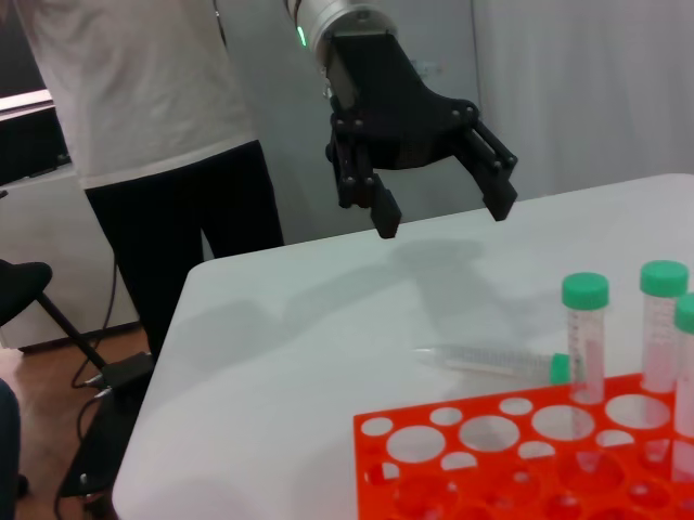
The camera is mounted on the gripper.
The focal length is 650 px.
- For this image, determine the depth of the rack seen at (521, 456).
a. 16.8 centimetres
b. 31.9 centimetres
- b.
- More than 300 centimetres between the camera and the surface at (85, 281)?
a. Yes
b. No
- b.
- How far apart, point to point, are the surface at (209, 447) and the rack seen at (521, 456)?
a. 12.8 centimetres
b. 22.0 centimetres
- b.
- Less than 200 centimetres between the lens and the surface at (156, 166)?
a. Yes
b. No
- a.
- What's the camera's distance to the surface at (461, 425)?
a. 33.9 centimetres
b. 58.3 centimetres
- a.
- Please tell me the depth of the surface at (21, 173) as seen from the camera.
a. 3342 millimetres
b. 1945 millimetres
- b.
